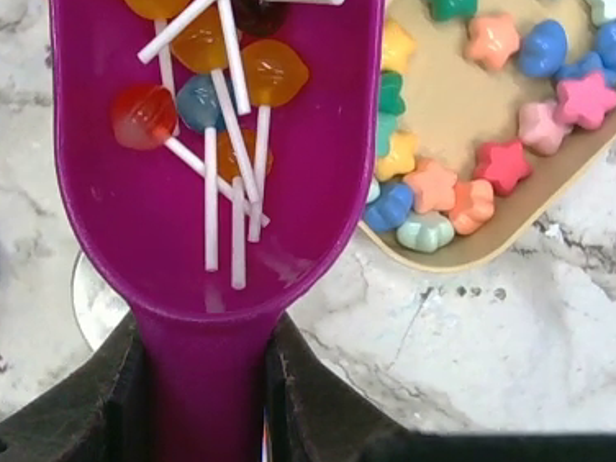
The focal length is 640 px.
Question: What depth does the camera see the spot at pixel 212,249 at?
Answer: 12.8 cm

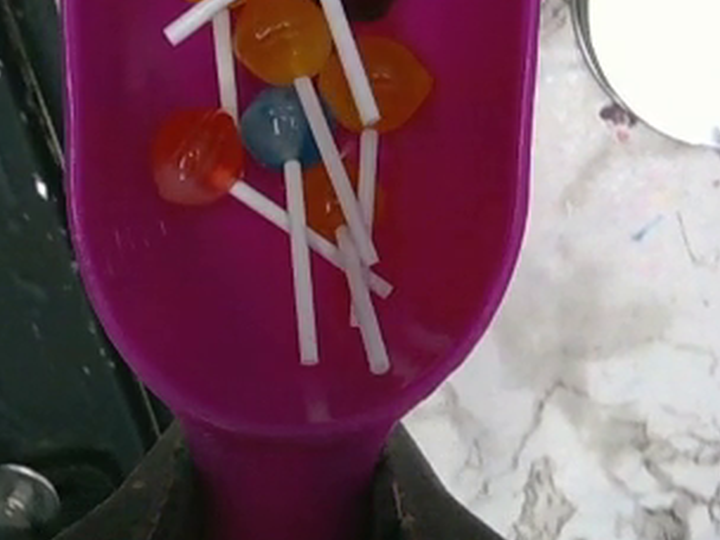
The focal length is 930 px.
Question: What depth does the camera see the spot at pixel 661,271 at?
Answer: 27.1 cm

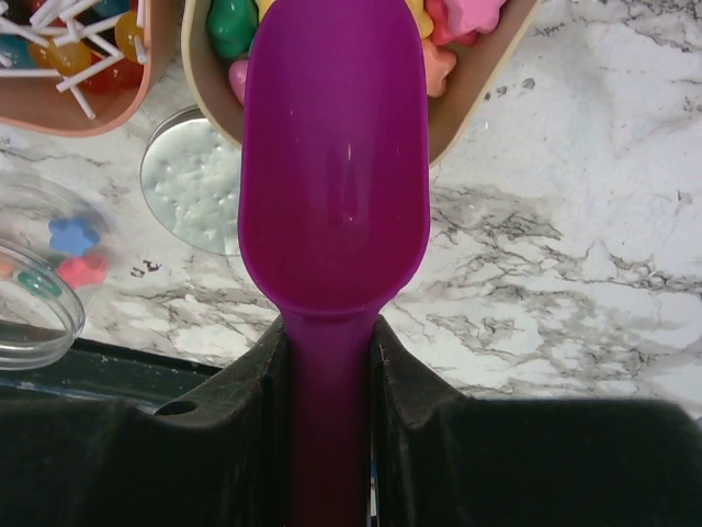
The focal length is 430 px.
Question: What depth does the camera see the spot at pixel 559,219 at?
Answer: 24.6 cm

